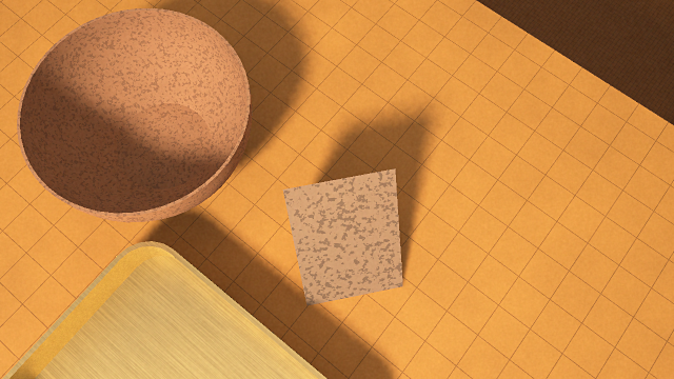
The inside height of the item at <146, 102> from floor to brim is 6.4 centimetres.
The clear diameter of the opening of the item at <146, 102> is 14.3 centimetres.
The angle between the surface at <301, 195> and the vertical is 38°.
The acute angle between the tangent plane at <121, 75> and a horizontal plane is 50°.
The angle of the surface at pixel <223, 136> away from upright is 51°.
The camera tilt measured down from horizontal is 71°.
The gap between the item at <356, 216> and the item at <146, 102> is 4.0 centimetres.
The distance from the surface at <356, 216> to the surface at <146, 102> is 19.4 centimetres.
